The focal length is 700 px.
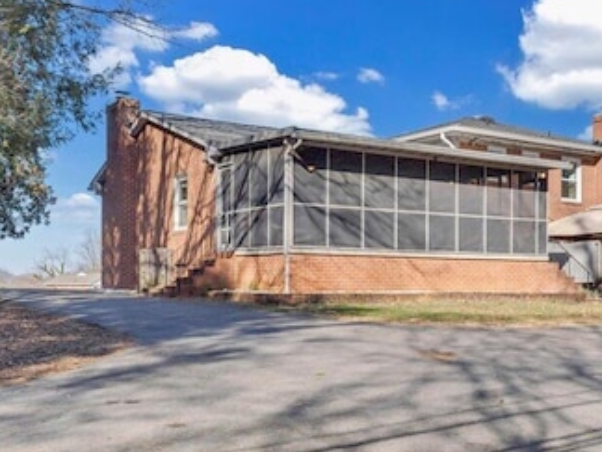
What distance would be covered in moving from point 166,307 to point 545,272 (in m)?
10.3

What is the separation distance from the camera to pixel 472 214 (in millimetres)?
17530

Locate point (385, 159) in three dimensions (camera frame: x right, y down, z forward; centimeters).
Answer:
(202, -159, 1637)

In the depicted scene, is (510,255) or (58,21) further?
(510,255)

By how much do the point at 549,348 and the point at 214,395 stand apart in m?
4.35

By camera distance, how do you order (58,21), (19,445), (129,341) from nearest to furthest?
(19,445) → (129,341) → (58,21)

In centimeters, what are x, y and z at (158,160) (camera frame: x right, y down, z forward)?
(-410, -192, 2133)

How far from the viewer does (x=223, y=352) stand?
775cm

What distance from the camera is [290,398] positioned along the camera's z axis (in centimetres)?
542

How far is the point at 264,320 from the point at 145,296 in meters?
7.87

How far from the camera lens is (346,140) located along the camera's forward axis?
15513 millimetres

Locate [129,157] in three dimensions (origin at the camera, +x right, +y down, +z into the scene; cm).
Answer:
(-545, -223, 2351)

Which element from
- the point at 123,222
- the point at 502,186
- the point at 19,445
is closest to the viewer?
the point at 19,445

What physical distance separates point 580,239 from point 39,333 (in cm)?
1527

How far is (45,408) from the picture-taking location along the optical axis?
5377 mm

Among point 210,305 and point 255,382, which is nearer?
point 255,382

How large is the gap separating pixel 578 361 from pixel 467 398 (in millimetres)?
2413

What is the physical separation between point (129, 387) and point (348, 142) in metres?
10.3

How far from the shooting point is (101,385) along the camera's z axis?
20.1ft

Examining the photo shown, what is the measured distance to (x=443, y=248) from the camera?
1711 centimetres

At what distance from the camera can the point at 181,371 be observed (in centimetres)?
668

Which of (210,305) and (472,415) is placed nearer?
(472,415)

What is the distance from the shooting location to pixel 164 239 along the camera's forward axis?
20809 mm
